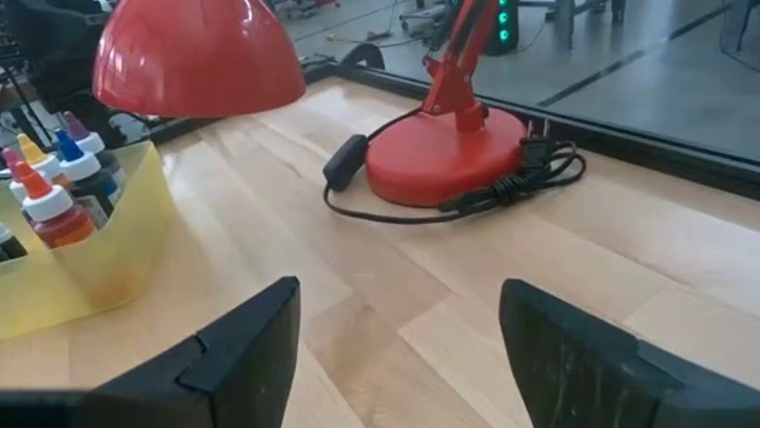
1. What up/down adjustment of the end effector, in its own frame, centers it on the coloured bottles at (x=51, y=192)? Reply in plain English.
The up/down offset of the coloured bottles at (x=51, y=192) from the tool axis, in the end effector's frame, is 3.4cm down.
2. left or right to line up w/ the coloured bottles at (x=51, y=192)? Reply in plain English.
For alignment with the coloured bottles at (x=51, y=192), the direction of travel is left.
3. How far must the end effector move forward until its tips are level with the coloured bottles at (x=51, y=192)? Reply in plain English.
Along the tool axis, the coloured bottles at (x=51, y=192) sits beyond the tool tip by 21.1cm.
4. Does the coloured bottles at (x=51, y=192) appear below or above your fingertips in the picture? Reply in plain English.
In the picture, the coloured bottles at (x=51, y=192) is above the fingertips.
